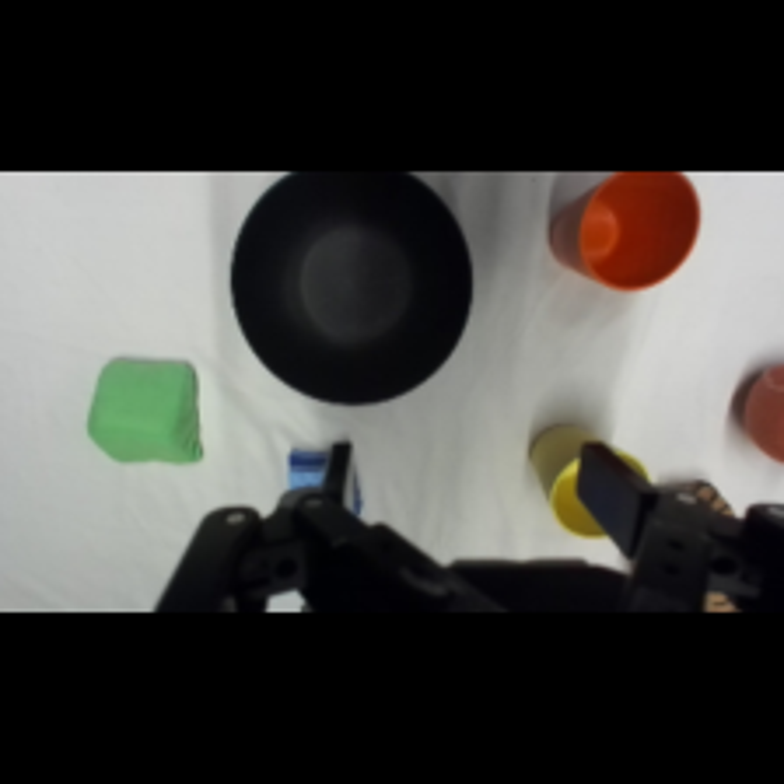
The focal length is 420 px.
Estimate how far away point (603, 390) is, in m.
0.395
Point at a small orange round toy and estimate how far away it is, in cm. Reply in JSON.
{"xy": [764, 400], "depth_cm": 35.9}
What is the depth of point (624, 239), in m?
0.342
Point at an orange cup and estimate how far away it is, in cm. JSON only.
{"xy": [631, 232], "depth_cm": 33.5}
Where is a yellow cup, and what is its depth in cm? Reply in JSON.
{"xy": [558, 453], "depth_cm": 35.9}
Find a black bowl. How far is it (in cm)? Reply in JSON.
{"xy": [351, 288], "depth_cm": 36.4}
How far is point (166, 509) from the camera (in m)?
0.426
